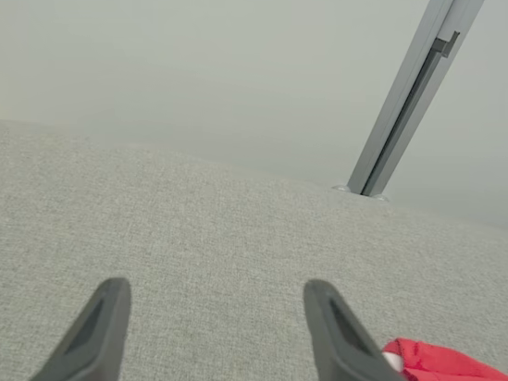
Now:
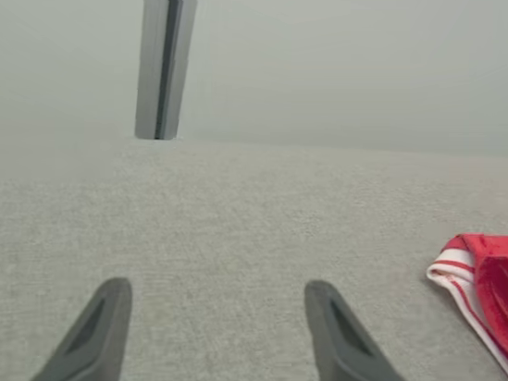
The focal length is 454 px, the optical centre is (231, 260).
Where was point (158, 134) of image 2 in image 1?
[366, 188]
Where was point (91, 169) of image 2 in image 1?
[366, 221]
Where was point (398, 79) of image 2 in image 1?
out of view
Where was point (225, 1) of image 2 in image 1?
[461, 93]
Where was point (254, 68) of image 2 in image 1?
[469, 151]
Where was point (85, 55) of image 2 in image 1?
[331, 116]
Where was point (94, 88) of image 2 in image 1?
[329, 142]
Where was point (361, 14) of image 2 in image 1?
out of view
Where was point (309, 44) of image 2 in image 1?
out of view
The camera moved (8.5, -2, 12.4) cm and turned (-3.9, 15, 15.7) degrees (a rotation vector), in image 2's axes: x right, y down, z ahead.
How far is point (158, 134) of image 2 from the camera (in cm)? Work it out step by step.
Match in image 1: (366, 188)
Lens distortion: small
Without the rotation = (366, 188) rotated by (3.9, -15, -15.7) degrees = (218, 142)
Disparity in x = 218 − 158 = 60 px
Pixels from centre = 218 − 231 = -13 px
Depth = (focal length × move right − pixels from centre × move ahead) ÷ disparity = (454 × 8.5 − (-13) × 12.4) ÷ 60 = (3859 − (-161.2)) ÷ 60 = 4020.2 ÷ 60 = 67.0 cm
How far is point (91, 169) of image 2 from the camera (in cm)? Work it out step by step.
Match in image 1: (366, 221)
Lens distortion: small
Without the rotation = (366, 221) rotated by (3.9, -15, -15.7) degrees = (226, 174)
Disparity in x = 226 − 91 = 135 px
Pixels from centre = 226 − 231 = -5 px
Depth = (focal length × move right − pixels from centre × move ahead) ÷ disparity = (454 × 8.5 − (-5) × 12.4) ÷ 135 = (3859 − (-62)) ÷ 135 = 3921 ÷ 135 = 29.0 cm
